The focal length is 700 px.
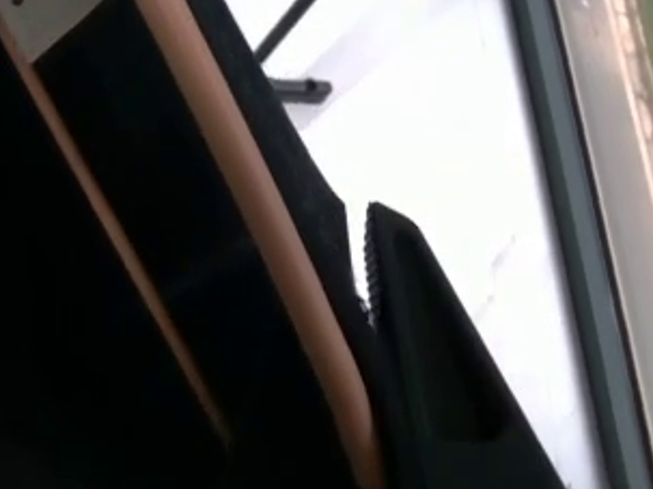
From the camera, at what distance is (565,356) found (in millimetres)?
966

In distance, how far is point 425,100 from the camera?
1.012 metres

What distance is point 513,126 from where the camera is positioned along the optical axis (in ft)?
3.436

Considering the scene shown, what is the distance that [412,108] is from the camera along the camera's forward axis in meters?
1.001

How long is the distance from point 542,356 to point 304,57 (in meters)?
0.526

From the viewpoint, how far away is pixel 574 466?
3.068 ft

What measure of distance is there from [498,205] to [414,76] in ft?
0.733

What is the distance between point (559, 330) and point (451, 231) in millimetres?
203

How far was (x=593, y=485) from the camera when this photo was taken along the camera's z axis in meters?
0.947

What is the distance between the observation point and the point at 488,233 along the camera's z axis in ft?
3.226

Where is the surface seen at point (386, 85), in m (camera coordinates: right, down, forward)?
(0.084, -0.230, 1.000)

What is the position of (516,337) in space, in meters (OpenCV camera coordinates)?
(0.254, 0.124, 0.952)

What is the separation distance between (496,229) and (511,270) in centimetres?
6.1

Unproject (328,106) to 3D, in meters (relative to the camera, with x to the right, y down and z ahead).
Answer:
(0.001, -0.193, 0.962)

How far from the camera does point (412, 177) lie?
3.187 feet

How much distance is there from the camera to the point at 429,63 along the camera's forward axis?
103.2 cm

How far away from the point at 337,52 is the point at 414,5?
0.522 ft
